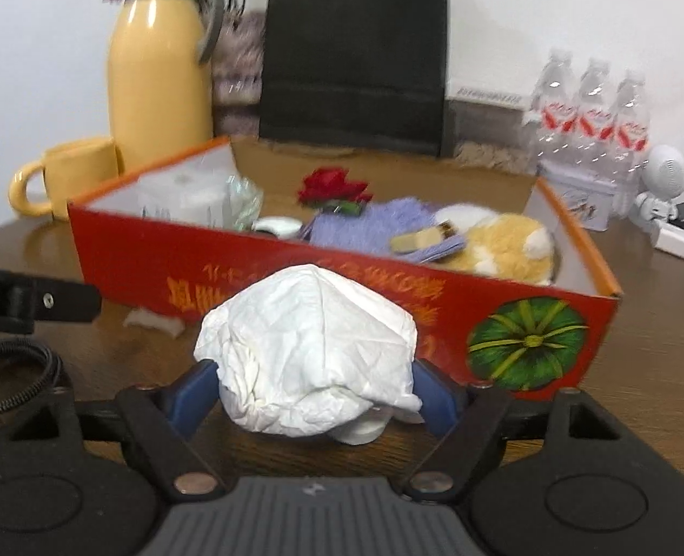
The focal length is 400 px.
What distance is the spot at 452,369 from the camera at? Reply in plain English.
19.6 cm.
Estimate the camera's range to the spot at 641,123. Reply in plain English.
43.0 cm from the camera.
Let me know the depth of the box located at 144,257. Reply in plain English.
Estimated at 21.7 cm.
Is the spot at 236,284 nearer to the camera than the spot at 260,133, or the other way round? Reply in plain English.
The spot at 236,284 sits closer.
